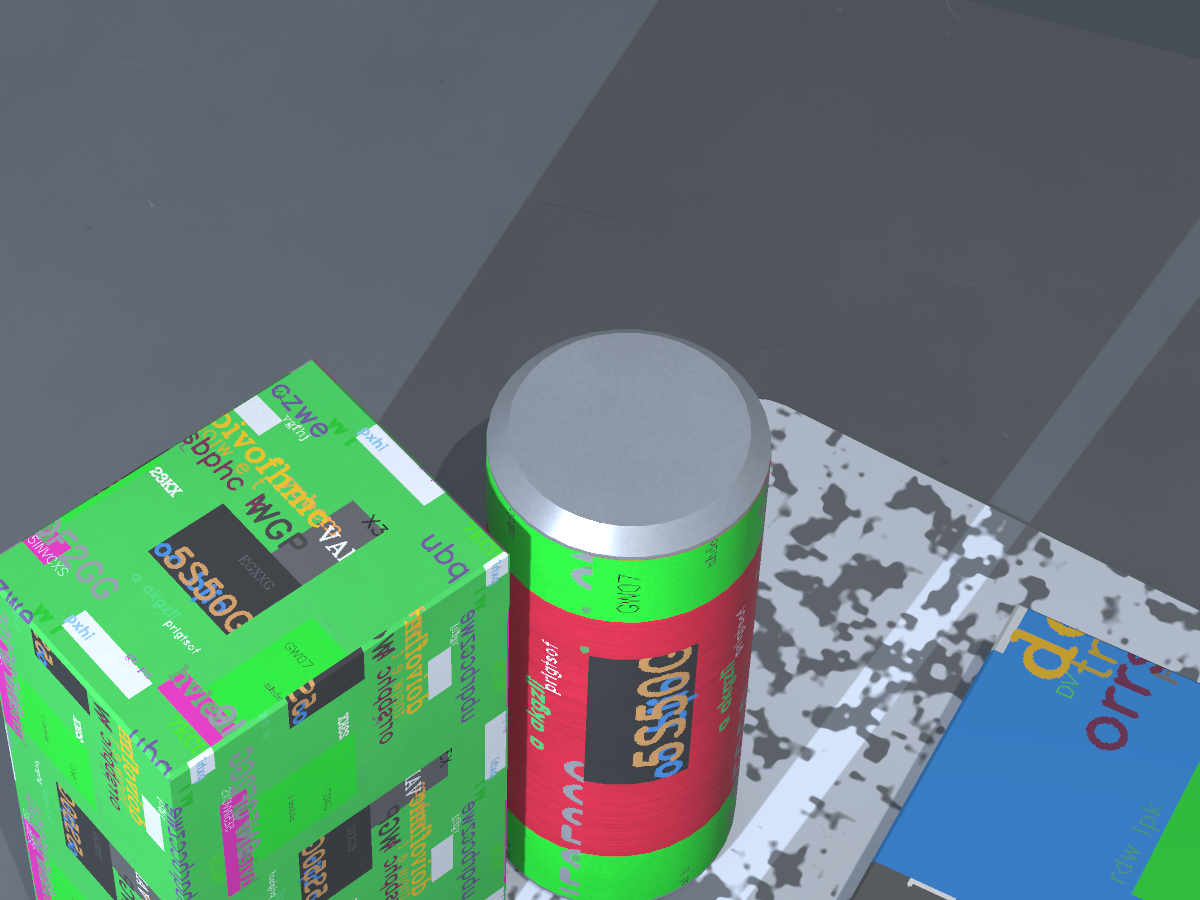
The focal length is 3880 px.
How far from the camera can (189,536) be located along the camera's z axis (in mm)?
705

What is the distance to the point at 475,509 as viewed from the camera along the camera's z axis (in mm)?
872

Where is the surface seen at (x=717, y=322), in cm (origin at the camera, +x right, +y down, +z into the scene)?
(2.7, -3.0, 90.6)

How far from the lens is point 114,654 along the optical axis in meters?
0.689

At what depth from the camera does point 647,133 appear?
940 millimetres

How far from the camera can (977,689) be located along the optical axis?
0.757m

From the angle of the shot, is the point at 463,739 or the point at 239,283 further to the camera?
the point at 239,283

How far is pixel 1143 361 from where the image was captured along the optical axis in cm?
90.2

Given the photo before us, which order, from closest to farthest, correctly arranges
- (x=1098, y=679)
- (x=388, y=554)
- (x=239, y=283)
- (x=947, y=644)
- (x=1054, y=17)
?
(x=388, y=554)
(x=1098, y=679)
(x=947, y=644)
(x=239, y=283)
(x=1054, y=17)

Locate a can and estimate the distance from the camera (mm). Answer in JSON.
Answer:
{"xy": [626, 606], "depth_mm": 718}

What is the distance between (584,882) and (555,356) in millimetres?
129

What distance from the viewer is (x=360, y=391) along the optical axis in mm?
891

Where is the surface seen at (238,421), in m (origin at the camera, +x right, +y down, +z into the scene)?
(-0.067, -0.005, 0.721)

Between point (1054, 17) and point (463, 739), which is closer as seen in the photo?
point (463, 739)

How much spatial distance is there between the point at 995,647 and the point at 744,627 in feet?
0.170

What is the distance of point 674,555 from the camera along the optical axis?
707 mm

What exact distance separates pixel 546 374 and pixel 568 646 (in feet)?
0.170

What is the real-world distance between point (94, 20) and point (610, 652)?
29.8 cm
